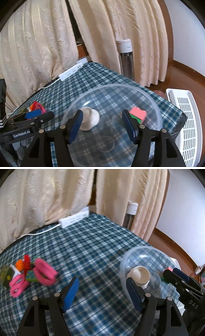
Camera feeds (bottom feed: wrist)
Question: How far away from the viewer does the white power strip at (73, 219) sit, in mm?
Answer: 376mm.

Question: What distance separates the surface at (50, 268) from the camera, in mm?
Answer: 176mm.

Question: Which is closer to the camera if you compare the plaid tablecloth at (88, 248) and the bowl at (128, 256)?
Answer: The bowl.

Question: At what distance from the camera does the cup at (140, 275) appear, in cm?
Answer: 19.2cm.

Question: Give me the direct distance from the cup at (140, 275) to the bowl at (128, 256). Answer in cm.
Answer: 6.0cm.

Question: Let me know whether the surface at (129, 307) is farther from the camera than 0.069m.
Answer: Yes.

